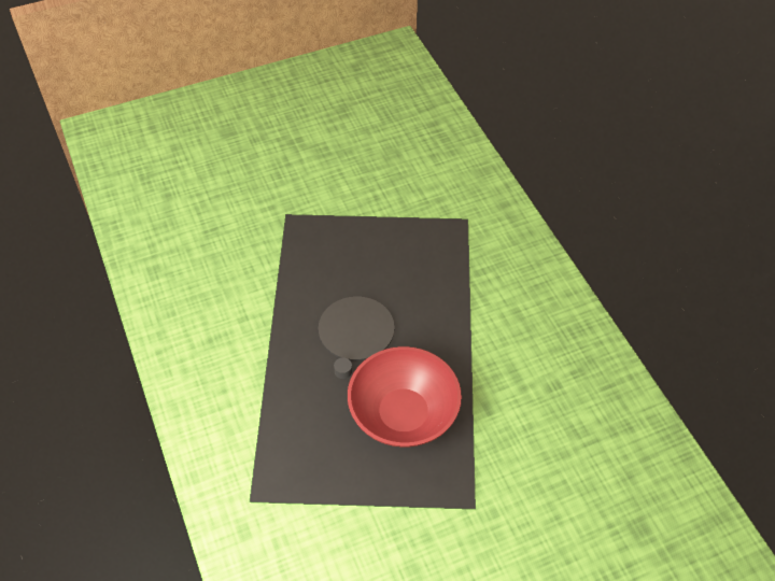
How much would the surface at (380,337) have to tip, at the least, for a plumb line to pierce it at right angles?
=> 0 degrees.
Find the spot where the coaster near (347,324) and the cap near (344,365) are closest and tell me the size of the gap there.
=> 6 millimetres.
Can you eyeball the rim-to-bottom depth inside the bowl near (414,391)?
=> 36 millimetres.
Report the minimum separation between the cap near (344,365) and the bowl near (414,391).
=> 24 millimetres.
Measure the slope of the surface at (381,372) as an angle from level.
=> 45 degrees.
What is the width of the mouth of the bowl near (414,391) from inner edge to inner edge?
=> 121 millimetres.
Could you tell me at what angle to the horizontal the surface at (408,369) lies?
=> 43 degrees.
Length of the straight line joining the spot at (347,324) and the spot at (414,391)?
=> 126 millimetres.
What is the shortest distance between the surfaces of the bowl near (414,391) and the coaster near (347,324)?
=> 32 millimetres.
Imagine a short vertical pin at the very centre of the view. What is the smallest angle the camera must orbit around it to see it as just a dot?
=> 36 degrees.
